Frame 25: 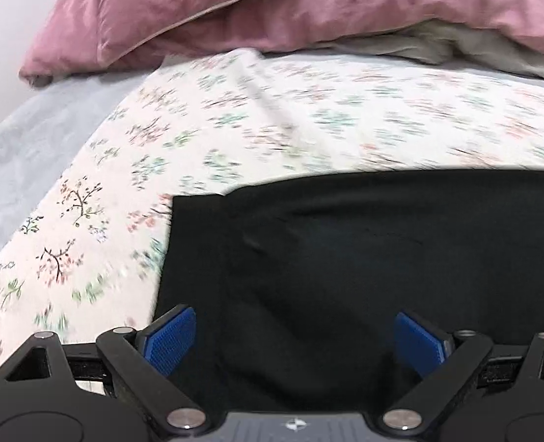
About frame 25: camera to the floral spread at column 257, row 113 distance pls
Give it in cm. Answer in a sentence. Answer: The depth is 37.6 centimetres.
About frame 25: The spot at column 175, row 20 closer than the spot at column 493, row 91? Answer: no
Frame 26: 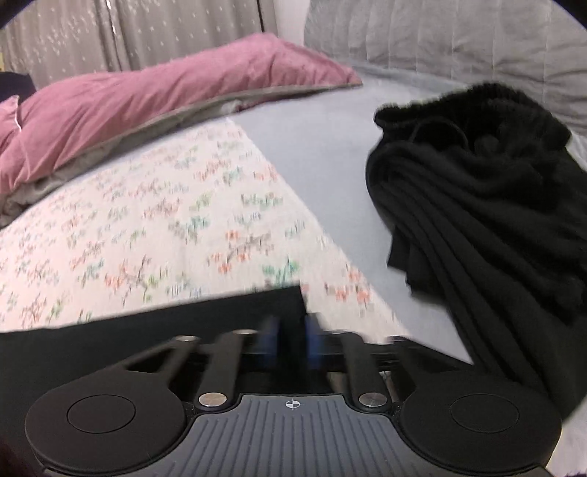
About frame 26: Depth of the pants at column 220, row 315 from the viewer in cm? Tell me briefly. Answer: Estimated at 14.6 centimetres.
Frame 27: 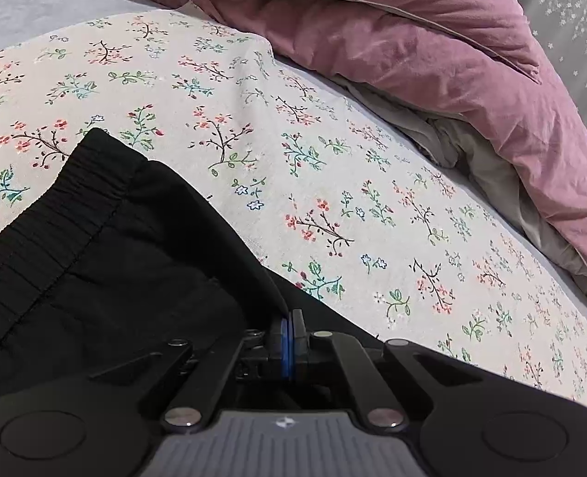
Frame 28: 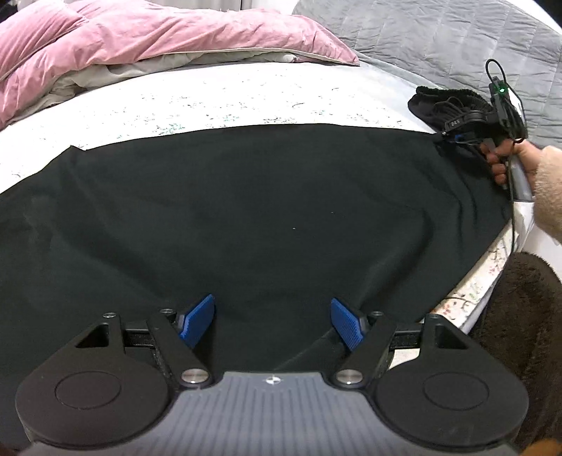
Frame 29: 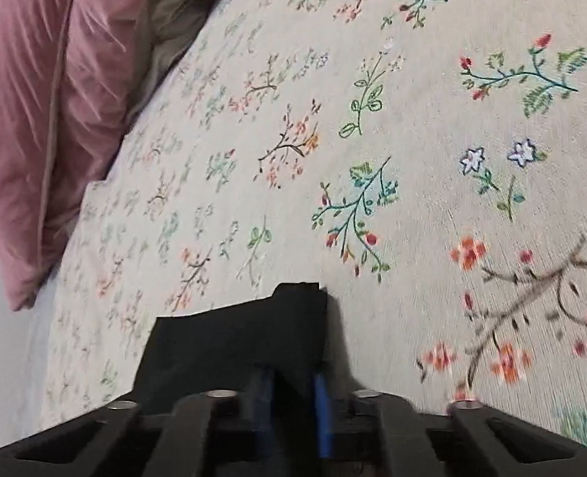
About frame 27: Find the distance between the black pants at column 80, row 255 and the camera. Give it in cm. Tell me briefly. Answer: About 13.7 centimetres.
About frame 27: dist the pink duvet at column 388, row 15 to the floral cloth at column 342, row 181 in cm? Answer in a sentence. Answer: That's roughly 30.0 centimetres.
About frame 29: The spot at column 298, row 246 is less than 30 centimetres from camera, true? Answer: yes
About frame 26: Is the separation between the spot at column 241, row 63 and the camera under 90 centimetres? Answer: yes
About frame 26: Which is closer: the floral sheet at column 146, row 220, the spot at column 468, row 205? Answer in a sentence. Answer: Pretty sure it's the spot at column 468, row 205.
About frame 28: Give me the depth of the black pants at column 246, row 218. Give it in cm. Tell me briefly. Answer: Somewhere near 19.5 centimetres.
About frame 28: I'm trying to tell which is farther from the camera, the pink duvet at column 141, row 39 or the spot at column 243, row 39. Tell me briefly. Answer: The spot at column 243, row 39, I'd say.
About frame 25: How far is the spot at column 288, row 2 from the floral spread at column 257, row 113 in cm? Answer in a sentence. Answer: They're about 25.0 centimetres apart.
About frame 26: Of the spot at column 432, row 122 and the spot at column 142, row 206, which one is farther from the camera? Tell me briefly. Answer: Farther: the spot at column 142, row 206
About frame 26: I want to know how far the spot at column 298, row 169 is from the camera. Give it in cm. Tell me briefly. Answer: Maybe 32.5 centimetres.
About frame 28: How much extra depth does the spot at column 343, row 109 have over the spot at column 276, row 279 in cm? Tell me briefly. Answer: By about 22.8 centimetres.
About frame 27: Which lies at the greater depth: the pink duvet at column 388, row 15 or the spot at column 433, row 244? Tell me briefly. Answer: The pink duvet at column 388, row 15, by depth.
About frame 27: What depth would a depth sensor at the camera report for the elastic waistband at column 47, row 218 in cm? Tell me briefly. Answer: Approximately 13.7 centimetres.
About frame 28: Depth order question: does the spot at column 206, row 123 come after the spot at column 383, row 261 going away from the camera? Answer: yes
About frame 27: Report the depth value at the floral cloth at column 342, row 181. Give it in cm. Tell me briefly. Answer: About 27.8 centimetres from the camera.
